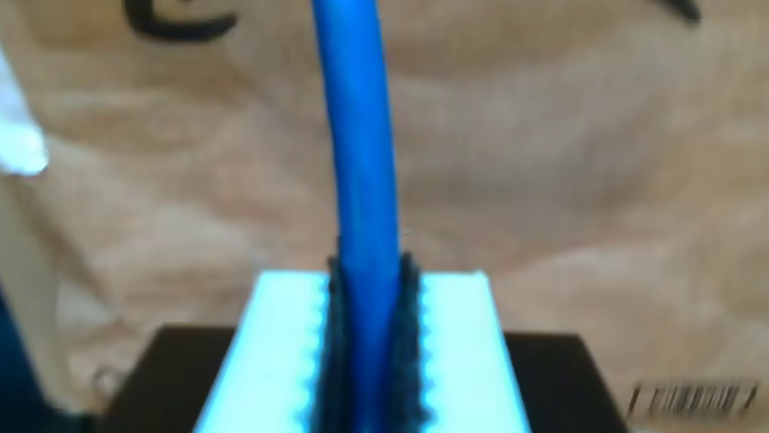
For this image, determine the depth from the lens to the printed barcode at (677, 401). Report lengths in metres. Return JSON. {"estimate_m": 0.590}
